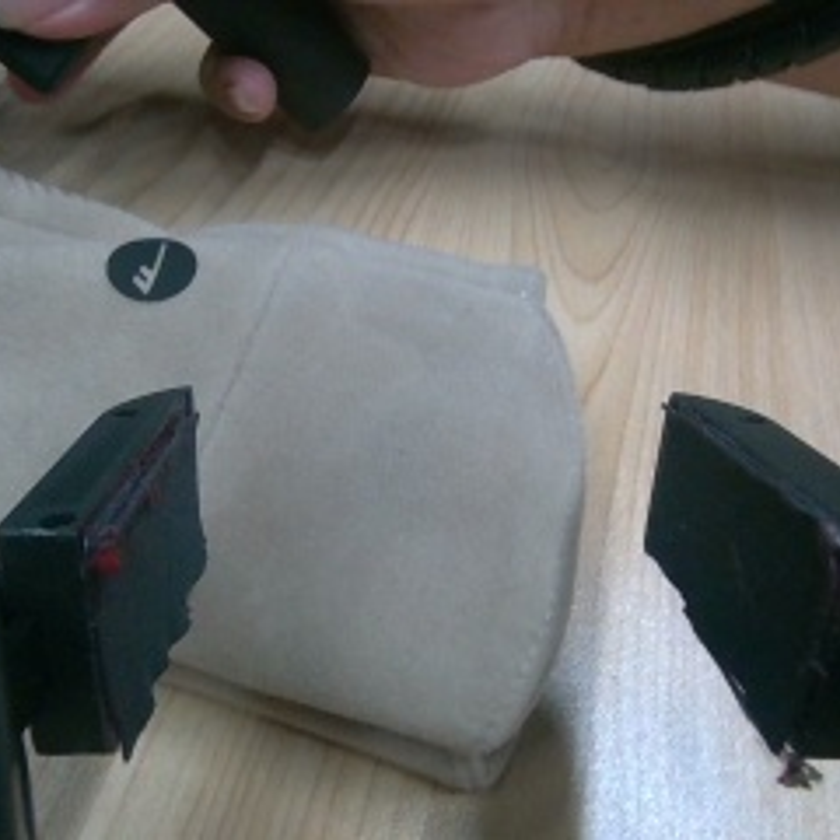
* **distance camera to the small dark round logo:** 12 cm
